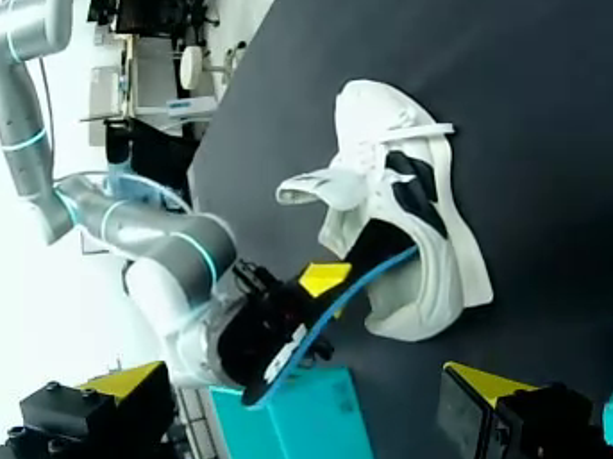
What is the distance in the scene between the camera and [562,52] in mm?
237

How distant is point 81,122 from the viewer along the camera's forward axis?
120.22 inches

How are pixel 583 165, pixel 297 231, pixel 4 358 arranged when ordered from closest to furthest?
pixel 583 165
pixel 297 231
pixel 4 358

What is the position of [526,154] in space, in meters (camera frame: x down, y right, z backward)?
(-0.066, 0.193, -0.287)

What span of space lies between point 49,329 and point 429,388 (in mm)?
3159

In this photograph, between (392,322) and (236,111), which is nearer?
(392,322)

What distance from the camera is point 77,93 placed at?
324.7 centimetres

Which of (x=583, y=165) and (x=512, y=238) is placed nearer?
(x=583, y=165)

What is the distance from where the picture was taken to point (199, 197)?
1.140 m

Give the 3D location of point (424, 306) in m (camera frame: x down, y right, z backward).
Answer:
(0.066, 0.100, -0.307)

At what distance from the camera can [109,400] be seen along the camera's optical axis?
6.7cm

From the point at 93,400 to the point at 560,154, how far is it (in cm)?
33.5

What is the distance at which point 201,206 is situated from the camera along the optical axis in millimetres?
1135

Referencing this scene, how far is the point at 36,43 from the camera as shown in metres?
0.433

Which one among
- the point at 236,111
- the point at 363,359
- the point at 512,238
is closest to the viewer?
the point at 512,238

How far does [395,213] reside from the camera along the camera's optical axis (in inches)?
12.60

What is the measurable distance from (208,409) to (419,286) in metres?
3.141

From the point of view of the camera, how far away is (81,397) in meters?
0.064

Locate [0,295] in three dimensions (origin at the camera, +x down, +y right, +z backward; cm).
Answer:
(56.2, -257.4, -238.1)

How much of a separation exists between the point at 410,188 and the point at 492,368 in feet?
0.666

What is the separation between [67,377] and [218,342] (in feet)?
9.930

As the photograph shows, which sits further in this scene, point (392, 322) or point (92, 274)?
point (92, 274)

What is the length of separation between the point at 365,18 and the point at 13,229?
11.265ft
